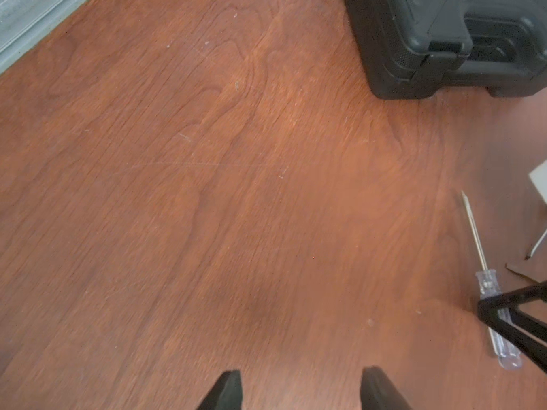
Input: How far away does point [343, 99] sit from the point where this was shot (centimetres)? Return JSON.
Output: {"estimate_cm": 26.2}
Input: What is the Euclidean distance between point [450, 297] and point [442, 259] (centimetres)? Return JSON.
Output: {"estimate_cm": 3.1}
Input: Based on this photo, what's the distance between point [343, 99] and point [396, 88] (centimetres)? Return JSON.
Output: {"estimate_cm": 5.2}
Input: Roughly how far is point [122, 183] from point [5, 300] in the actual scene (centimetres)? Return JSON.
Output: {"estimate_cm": 9.0}
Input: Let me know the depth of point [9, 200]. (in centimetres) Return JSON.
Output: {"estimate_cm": 19.6}
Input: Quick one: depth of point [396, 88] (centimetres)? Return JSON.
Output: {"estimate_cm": 25.4}
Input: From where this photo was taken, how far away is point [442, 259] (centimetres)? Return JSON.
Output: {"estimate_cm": 22.9}
